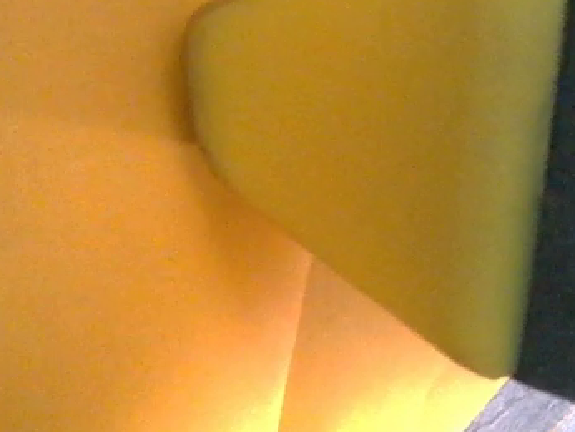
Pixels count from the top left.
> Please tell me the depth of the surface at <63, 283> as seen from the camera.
About 6.7 centimeters
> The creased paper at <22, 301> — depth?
About 6.5 centimeters
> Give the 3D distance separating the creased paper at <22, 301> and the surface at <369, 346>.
About 5.0 centimeters
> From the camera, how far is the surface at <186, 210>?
About 7.4 centimeters
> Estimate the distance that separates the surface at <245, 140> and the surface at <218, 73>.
About 0.7 centimeters
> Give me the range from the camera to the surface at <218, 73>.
About 6.3 centimeters
